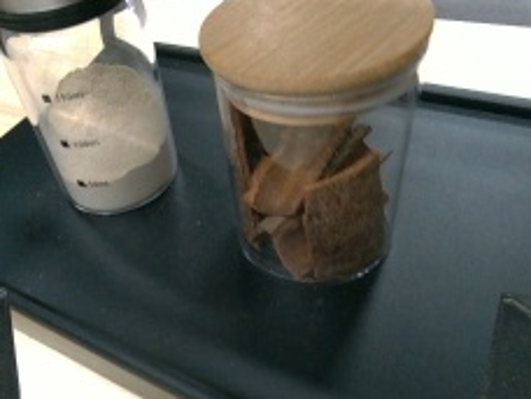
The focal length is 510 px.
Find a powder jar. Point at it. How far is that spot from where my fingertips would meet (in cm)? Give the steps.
Where the fingertips would meet: at (239, 302), depth ~ 11.2 cm
Powder jar: at (91, 108), depth ~ 19.4 cm
Ahead = object depth - fingertip depth = 19.4 - 11.2 = 8.2 cm
Right of the fingertips ~ -5.0 cm
Down from the fingertips ~ -7.0 cm
Distance = sqrt(ahead**2 + right**2 + down**2) = sqrt(8.2**2 + (-5.0)**2 + (-7.0)**2) = 11.9 cm
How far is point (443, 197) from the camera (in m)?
0.214
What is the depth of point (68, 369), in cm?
19.9
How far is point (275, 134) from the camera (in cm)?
14.8
